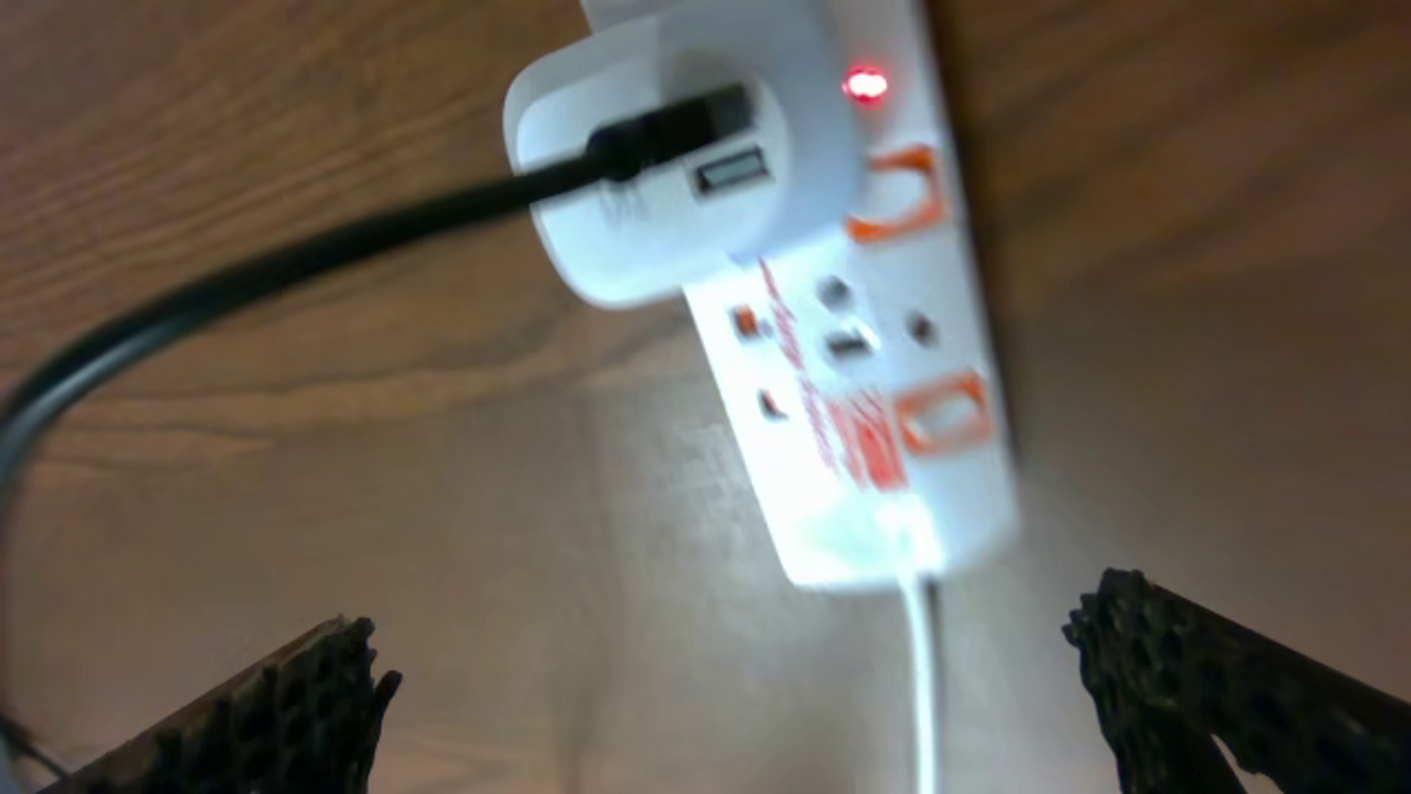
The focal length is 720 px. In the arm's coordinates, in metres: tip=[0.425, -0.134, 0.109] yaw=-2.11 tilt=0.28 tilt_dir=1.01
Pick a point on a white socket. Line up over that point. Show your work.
White socket: at (871, 331)
Where the gripper would land: (803, 387)
Error right in the image ≈ 0.015 m
Error up in the image ≈ 0.016 m
Image right, in the arm's axes = (cos(yaw), sin(yaw)) = (cos(-2.11), sin(-2.11)) = (-0.513, -0.858)
Image up, in the arm's axes = (-sin(yaw), cos(yaw)) = (0.858, -0.513)
Move = error right × image right + error up × image up = 0.015 × (-0.513, -0.858) + 0.016 × (0.858, -0.513) = (0.006, -0.021) m
Target = tip + move = (0.425, -0.134) + (0.006, -0.021) = (0.431, -0.155) m
Distance to move = √(0.006² + (-0.021)²) = 0.022 m
Lined up to begin with (within 0.02 m)? 0.022 ≥ 0.02, so no
